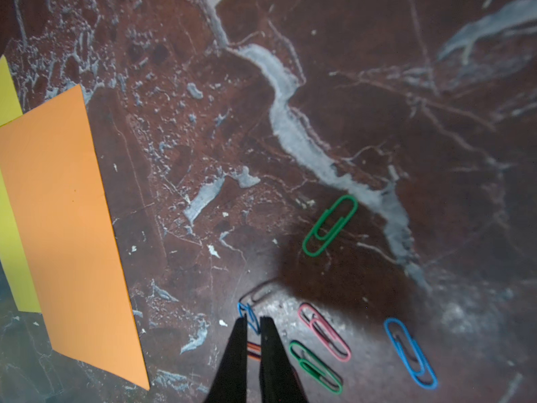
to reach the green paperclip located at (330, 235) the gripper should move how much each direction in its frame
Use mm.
right: 32 mm / up: 33 mm / forward: 16 mm
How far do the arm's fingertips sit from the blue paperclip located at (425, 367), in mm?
about 67 mm
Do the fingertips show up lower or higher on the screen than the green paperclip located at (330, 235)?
lower
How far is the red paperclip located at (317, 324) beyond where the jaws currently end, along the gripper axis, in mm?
about 7 mm
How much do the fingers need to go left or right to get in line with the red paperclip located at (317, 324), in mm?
right: 29 mm
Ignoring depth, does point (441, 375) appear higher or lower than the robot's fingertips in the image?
lower
